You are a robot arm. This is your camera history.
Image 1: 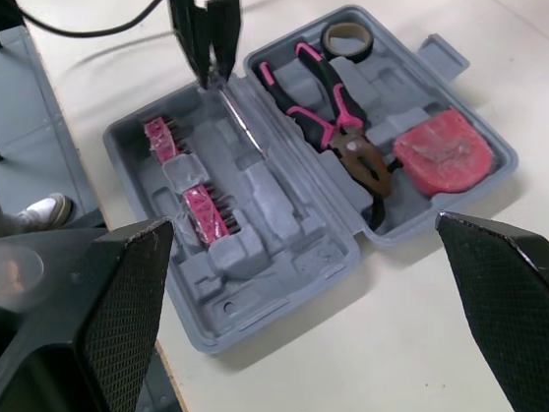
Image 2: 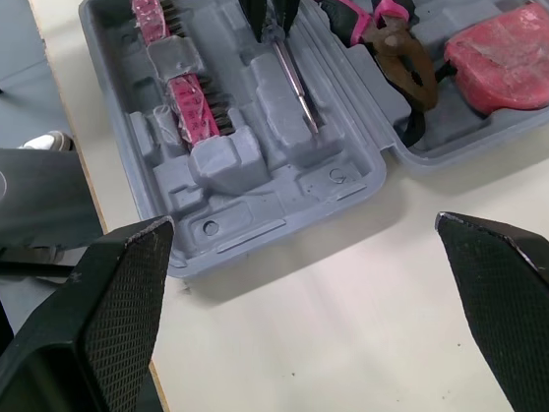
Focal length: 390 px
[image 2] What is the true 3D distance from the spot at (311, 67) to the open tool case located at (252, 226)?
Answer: ~9.3 cm
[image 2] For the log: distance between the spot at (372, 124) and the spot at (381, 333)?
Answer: Best guess: 10.2 cm.
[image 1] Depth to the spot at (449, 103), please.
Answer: 28.7 cm from the camera.
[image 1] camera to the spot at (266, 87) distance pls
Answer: Roughly 31.6 cm.
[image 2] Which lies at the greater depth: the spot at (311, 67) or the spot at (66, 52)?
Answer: The spot at (66, 52), I'd say.
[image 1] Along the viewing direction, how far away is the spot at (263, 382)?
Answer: It's about 24.1 cm away.
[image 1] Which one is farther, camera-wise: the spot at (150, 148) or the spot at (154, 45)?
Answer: Farther: the spot at (154, 45)
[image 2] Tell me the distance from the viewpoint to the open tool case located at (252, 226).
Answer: 19.3 cm from the camera.
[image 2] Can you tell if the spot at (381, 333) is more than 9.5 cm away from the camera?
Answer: Yes
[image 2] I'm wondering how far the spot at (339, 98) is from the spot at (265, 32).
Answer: About 6.3 cm.
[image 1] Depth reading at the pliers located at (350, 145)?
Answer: Somewhere near 28.0 cm.
